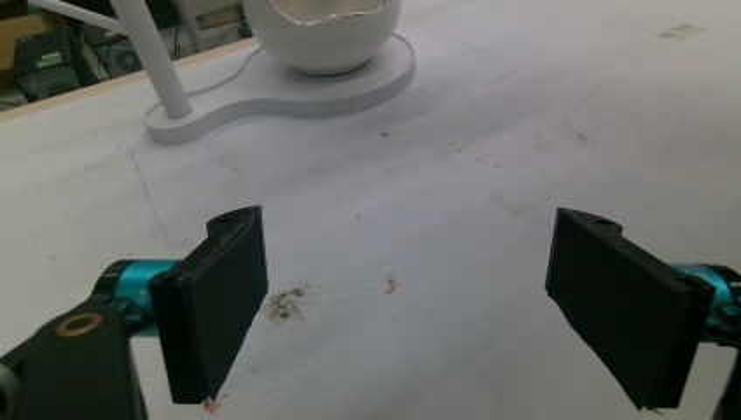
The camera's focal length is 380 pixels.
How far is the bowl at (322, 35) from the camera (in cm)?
31.9
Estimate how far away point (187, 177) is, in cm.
27.8
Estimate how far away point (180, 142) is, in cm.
31.0
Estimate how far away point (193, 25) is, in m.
1.674
